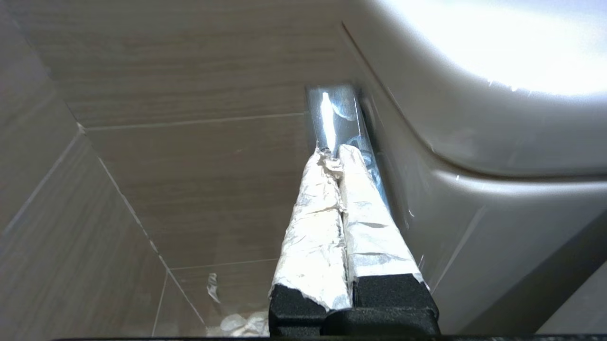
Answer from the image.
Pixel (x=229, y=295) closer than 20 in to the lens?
no
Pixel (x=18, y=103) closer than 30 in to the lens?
yes
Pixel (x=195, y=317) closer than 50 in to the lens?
yes
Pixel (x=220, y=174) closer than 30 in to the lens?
yes
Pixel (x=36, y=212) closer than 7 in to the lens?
no
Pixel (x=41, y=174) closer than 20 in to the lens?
yes
